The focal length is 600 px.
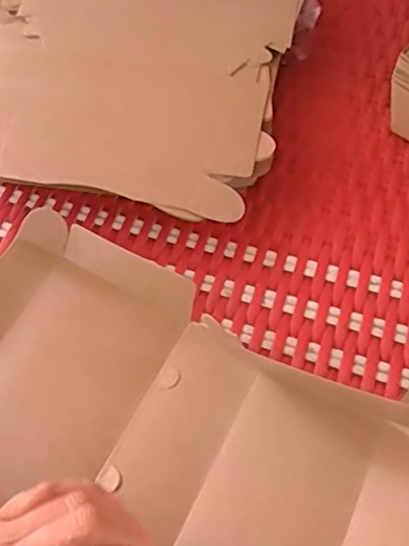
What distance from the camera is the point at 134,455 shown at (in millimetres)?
314

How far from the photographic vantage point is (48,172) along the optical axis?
387 mm

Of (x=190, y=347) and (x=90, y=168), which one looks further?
(x=90, y=168)

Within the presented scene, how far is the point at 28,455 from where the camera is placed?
0.310 meters

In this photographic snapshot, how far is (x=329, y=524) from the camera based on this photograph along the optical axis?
0.948 feet

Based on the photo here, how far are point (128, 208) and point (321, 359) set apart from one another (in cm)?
16.4

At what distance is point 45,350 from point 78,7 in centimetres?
30.1

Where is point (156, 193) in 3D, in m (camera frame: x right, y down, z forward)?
(-0.031, -0.051, 0.382)

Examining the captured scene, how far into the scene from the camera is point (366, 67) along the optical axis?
19.24 inches

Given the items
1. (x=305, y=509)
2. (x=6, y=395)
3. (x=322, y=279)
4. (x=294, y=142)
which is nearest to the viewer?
(x=305, y=509)

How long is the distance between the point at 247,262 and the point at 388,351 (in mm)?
101

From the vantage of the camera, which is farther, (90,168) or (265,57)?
(265,57)

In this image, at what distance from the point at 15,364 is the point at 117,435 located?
0.236ft

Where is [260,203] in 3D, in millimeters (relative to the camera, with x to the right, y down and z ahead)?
(38, -48, 415)

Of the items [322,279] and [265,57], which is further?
[265,57]

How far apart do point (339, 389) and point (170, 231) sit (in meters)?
0.151

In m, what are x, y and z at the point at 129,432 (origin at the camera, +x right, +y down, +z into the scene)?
(-0.041, 0.086, 0.321)

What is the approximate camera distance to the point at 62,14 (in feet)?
1.571

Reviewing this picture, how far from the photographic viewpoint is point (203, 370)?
0.342 m

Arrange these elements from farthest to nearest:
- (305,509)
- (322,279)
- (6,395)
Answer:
1. (322,279)
2. (6,395)
3. (305,509)

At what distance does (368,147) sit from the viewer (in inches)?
17.24

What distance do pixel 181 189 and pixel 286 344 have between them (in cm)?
11.8

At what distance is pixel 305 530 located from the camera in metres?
0.289
